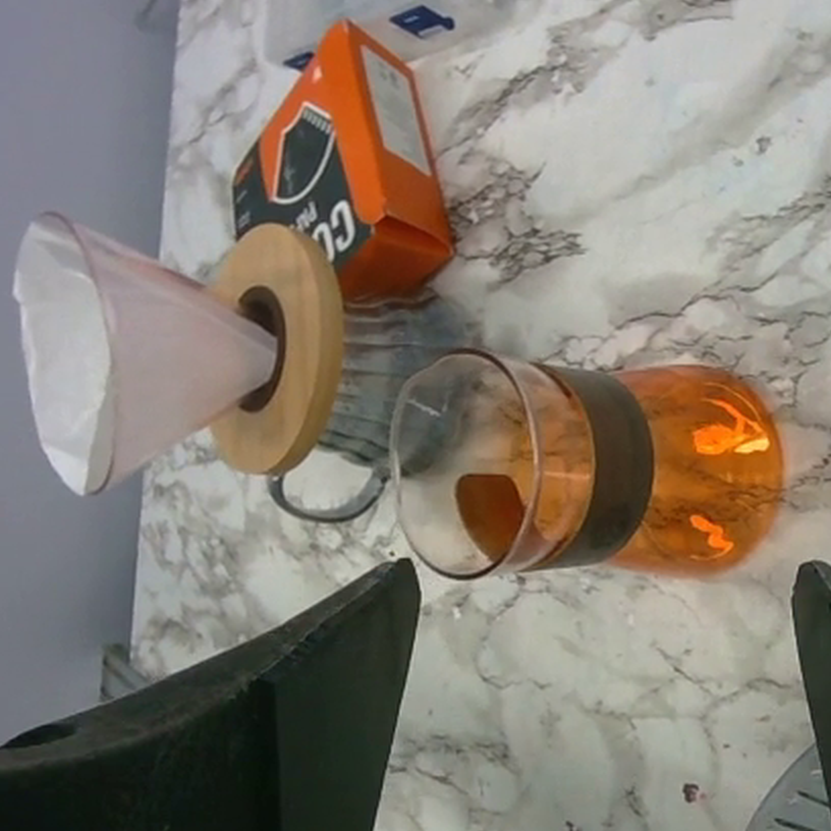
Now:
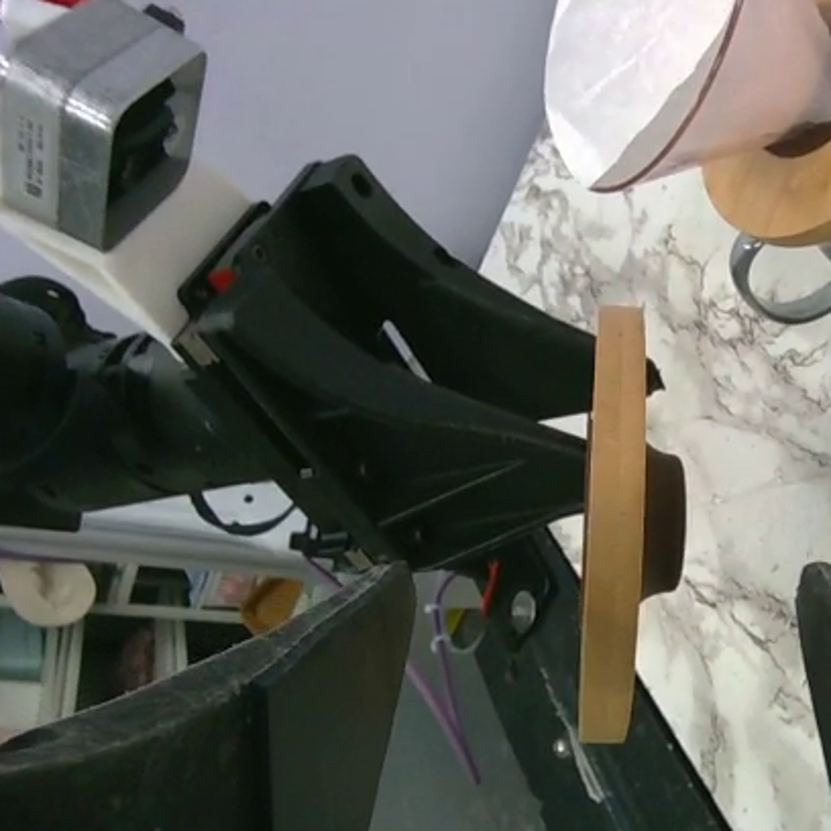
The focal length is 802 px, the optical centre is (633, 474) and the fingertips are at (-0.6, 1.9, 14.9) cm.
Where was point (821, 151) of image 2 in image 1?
[274, 399]
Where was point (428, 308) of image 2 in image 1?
out of view
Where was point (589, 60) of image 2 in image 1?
[72, 398]
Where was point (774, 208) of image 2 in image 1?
[262, 450]
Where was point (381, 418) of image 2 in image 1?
out of view
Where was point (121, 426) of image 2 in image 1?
out of view
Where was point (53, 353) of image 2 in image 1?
out of view
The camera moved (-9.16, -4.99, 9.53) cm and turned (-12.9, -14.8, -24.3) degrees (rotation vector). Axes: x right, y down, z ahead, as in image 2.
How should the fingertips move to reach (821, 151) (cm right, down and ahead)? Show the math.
Match in image 1: (274, 399)
Lens distortion: small
With the camera's turn undone = (274, 399) rotated by (12.9, 14.8, 24.3) degrees = (580, 126)
Disparity in x = 580 - 821 = -241 px
Pixels from centre = 580 - 633 = -53 px
Depth = (focal length * move right - pixels from centre * move ahead) / disparity = (802 * (-9.16) - (-53) * 9.53) / (-241) = (-7346.32 - (-505.09)) / (-241) = -6841.23 / (-241) = 28.4 cm
Right of the camera = (x - centre x) * depth / focal length = (821 - 633) * 28.4 / 802 = 6.7 cm
Down from the camera = (y - centre y) * depth / focal length = (151 - 474) * 28.4 / 802 = -11.4 cm
Offset = (right, down, depth) - fingertips = (6.7, -11.4, 28.4) - (-0.6, 1.9, 14.9) = (7.3, -13.3, 13.5) cm
Between the fingers? no
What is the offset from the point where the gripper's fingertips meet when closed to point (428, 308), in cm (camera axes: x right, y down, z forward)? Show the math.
Match in image 1: out of view, so can't triangulate
Depth: about 25.4 cm
Right of the camera = (x - centre x) * depth / focal length = (428 - 633) * 25.4 / 802 = -6.5 cm
Down from the camera = (y - centre y) * depth / focal length = (308 - 474) * 25.4 / 802 = -5.3 cm
Offset = (right, down, depth) - fingertips = (-6.5, -5.3, 25.4) - (-0.6, 1.9, 14.9) = (-5.9, -7.2, 10.5) cm
Between the fingers? no
